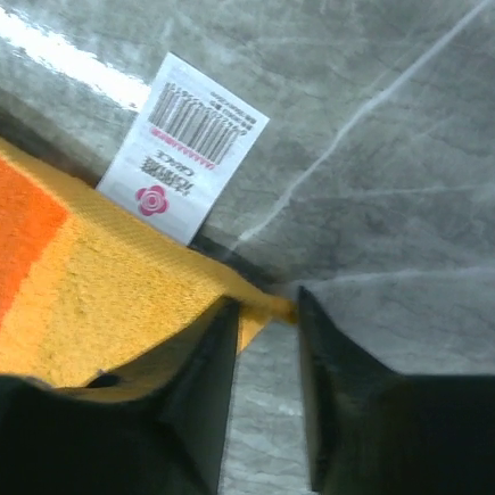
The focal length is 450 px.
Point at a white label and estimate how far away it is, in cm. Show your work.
Location: (191, 134)
Endpoints: (134, 123), (227, 181)
Span in the image = sqrt((227 - 134)^2 + (181 - 123)^2) = 110 px
Actual span ≈ 3.0 cm
Distance from the camera = focal length * actual span / span in the image = 450 * 3.0 / 110 = 12.3 cm
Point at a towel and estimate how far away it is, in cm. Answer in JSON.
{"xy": [40, 280], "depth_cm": 15.4}
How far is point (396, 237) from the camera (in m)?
0.134
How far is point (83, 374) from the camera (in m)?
0.178
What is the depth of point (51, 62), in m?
0.114
